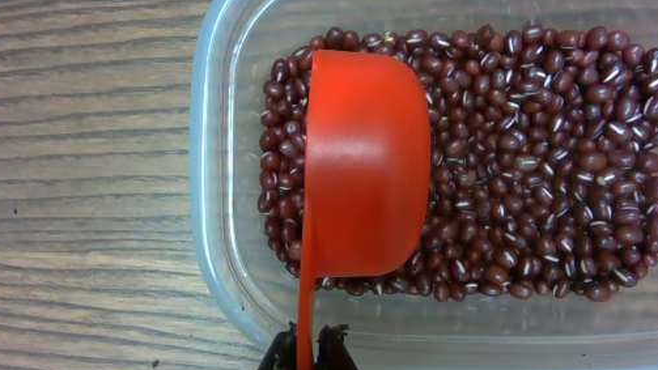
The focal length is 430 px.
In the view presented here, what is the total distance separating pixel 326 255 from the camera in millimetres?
98

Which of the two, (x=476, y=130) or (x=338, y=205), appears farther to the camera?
(x=476, y=130)

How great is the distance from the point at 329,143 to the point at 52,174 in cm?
14.5

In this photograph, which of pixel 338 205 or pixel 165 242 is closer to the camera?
pixel 338 205

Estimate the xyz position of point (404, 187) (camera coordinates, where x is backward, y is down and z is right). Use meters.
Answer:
(-0.096, 0.001, 0.017)

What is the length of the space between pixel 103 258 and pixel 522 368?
0.161 metres

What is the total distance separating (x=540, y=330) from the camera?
17.6 centimetres

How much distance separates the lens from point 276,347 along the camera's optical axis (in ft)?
0.261

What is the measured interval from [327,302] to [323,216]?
0.092 m

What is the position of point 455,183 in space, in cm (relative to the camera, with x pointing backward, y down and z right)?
(-15.9, 0.0, 4.7)

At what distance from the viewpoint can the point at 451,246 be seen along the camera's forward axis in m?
0.149

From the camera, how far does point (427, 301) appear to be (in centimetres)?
17.6

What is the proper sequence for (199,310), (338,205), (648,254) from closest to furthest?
(338,205) < (648,254) < (199,310)

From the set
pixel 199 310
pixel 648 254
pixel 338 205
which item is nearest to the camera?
pixel 338 205

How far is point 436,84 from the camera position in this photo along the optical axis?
0.505 feet

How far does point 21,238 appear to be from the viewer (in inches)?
6.92

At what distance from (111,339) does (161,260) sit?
4.0 centimetres

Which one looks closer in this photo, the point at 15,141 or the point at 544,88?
the point at 544,88

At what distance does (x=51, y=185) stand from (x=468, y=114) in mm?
172

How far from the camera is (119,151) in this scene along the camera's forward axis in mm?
178

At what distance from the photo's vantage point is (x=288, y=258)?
0.141 metres

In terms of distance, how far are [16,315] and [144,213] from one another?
7.1cm

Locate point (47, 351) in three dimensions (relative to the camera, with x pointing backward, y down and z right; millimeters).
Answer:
(-174, 71, -120)
